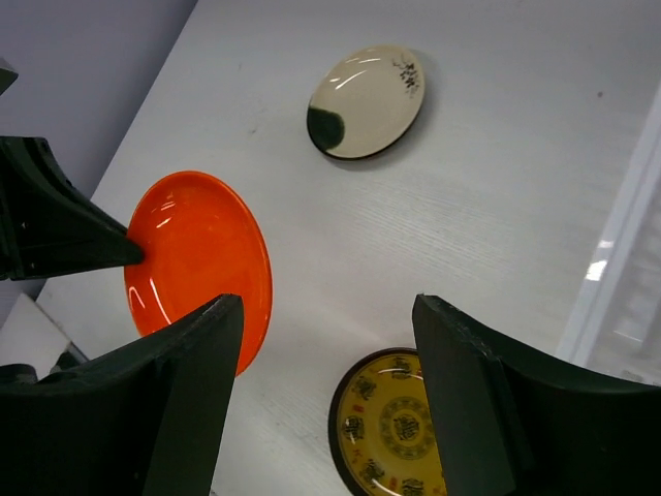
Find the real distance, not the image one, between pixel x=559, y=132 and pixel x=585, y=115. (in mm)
28
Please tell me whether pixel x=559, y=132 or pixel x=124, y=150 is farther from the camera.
pixel x=124, y=150
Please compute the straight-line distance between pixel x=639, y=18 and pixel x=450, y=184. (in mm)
237
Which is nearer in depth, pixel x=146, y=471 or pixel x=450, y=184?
pixel x=146, y=471
